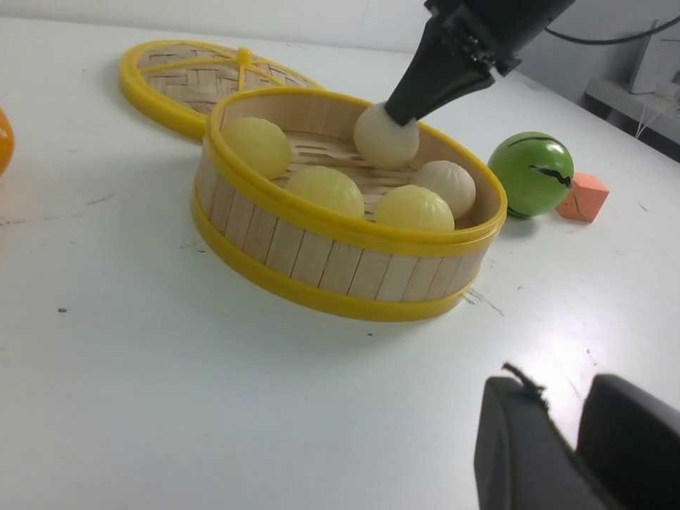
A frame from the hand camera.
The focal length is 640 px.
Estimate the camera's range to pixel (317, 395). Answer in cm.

Its depth is about 34.0 cm.

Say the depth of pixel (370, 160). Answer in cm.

Roughly 52.5 cm.

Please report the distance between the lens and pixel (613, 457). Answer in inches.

Estimated at 4.1 in.

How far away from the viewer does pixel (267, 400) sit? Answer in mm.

That's 326 mm.

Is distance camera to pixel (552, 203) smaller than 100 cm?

yes

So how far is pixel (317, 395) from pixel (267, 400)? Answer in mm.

roughly 29 mm

